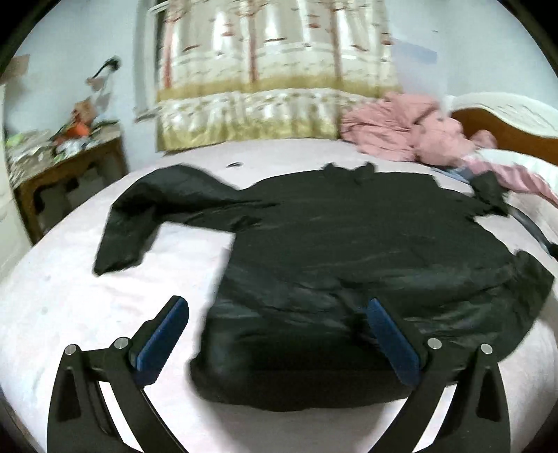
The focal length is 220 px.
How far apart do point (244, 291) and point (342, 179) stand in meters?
0.439

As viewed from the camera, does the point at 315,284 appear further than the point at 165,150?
No

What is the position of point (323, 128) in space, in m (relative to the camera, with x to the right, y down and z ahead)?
(0.272, -0.639, 1.158)

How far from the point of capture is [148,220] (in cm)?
39.1

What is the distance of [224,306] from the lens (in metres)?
0.221

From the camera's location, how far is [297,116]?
1160 mm

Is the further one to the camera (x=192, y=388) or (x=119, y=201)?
(x=119, y=201)

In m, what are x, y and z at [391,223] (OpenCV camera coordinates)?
(0.210, -0.020, 0.360)

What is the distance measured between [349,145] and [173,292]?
3.738 feet

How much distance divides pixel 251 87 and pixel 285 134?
1.241 feet

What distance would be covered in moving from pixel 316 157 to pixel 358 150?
305 mm

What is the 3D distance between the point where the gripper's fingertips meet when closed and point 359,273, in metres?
0.170

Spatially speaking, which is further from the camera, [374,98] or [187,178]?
[374,98]

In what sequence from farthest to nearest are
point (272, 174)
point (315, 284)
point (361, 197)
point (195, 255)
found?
point (272, 174) → point (361, 197) → point (195, 255) → point (315, 284)

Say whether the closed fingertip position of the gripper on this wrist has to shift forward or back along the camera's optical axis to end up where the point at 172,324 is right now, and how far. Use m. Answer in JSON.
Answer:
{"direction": "back", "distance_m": 0.048}

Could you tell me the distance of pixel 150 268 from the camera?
0.299 metres

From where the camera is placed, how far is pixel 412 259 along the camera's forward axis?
0.264 metres

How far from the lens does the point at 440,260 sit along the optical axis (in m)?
0.254

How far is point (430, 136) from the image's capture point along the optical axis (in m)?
0.710

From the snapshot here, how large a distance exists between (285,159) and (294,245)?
22.91 inches

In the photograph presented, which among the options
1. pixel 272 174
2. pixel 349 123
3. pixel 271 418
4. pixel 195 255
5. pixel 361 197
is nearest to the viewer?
pixel 271 418

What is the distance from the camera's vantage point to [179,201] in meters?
0.396

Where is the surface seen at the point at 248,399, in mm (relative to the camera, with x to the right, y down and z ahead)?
(-23, 130, 132)

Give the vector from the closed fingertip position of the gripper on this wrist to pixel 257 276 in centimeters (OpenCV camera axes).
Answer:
(-2.6, 1.8, 13.6)

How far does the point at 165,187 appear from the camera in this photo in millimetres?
385

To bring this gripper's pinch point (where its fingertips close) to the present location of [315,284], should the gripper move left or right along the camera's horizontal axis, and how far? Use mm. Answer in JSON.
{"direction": "right", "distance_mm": 46}

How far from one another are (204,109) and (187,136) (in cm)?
19.9
